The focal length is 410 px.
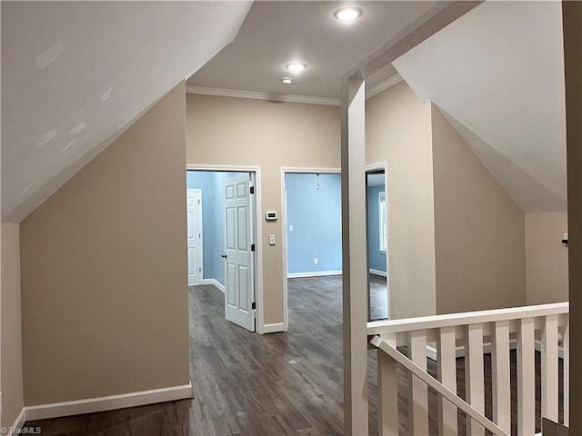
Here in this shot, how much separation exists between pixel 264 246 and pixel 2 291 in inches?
115

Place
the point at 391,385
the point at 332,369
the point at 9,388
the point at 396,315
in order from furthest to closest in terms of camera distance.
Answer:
1. the point at 396,315
2. the point at 332,369
3. the point at 9,388
4. the point at 391,385

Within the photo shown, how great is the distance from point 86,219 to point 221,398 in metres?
1.73

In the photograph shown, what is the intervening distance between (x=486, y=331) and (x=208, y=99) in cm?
388

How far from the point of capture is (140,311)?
10.4ft

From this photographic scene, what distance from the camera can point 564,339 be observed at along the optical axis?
2.39 metres

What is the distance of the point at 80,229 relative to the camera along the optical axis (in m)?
3.03

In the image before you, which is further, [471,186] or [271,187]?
[271,187]

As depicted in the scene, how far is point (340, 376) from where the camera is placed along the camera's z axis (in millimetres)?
3666

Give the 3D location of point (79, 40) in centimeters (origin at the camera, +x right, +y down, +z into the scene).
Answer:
(-54, -46, 105)

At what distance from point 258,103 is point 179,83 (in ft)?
6.11

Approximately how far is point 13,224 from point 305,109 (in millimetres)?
3525

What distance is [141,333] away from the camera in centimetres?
316

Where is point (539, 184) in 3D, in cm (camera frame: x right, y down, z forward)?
(233, -31, 384)

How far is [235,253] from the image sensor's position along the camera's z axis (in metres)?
5.47

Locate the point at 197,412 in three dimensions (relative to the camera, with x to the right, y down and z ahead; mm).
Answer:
(-685, 1433, 3016)

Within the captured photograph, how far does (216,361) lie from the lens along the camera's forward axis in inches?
161

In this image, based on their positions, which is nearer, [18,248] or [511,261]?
[18,248]

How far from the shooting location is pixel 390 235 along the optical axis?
470 cm

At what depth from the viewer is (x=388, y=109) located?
4691mm

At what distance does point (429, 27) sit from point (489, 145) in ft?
9.03

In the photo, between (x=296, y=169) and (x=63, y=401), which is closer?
(x=63, y=401)

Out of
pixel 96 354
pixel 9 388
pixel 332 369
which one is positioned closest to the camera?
pixel 9 388
